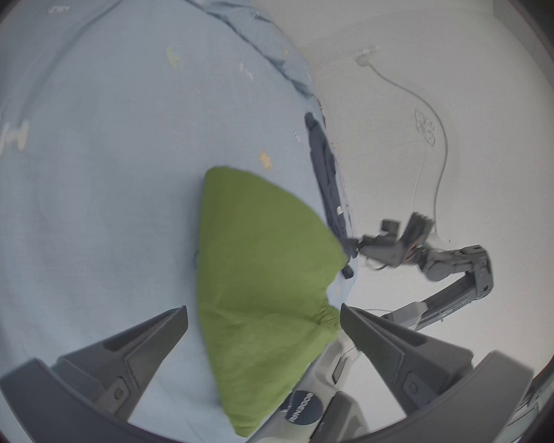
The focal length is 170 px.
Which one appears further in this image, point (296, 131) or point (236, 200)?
point (296, 131)

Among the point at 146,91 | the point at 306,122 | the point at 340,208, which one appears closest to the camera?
the point at 146,91

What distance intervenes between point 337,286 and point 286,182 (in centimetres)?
37.7

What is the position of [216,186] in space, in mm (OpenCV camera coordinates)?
(-55, -33, 145)

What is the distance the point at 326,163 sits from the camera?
632mm

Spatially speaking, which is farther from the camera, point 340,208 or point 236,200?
point 340,208

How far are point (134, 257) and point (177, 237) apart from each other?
4.3 cm

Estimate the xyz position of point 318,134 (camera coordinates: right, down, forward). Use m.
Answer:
(0.163, -0.336, 0.596)

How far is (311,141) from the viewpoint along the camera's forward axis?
552 millimetres

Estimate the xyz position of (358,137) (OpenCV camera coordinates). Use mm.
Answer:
(478, -486, 860)

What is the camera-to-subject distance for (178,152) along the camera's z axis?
149mm

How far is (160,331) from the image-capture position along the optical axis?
0.180ft

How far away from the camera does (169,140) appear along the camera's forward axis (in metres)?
0.141

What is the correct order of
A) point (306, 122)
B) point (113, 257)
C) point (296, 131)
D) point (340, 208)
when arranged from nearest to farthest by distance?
point (113, 257) → point (296, 131) → point (306, 122) → point (340, 208)

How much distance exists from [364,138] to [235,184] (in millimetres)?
983

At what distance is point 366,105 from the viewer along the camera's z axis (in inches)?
32.14

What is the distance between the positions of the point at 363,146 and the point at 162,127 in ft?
3.259

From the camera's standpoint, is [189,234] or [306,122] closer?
[189,234]

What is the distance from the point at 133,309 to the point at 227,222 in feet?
0.347

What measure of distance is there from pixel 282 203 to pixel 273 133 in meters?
0.239

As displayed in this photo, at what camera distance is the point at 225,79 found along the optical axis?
237mm

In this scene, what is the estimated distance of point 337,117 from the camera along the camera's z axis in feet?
3.025

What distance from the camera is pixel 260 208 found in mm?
158
